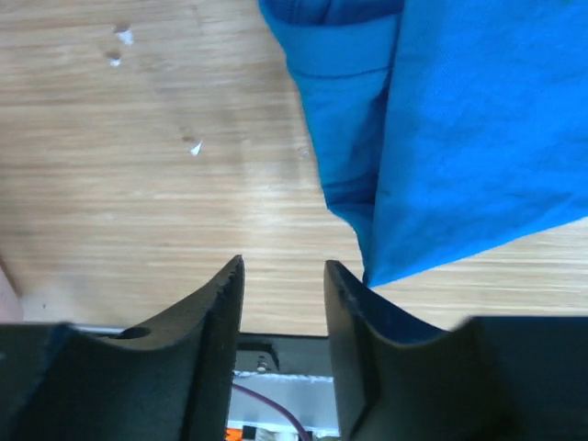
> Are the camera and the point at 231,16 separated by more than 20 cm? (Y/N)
N.
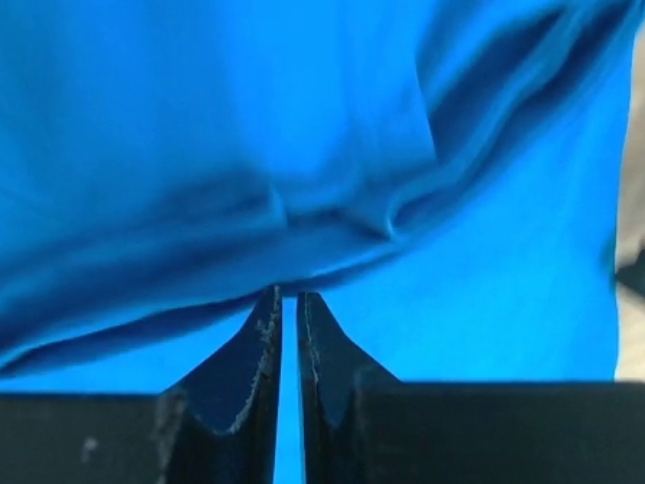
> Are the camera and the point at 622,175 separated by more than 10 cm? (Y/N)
Y.
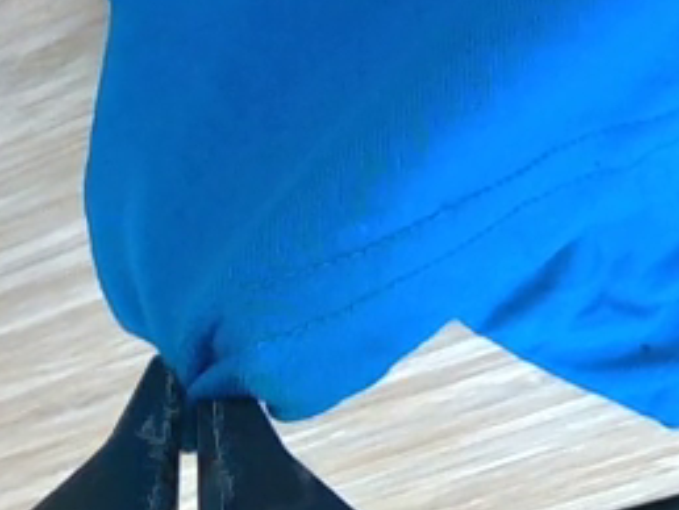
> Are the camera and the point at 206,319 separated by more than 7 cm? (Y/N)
Y.
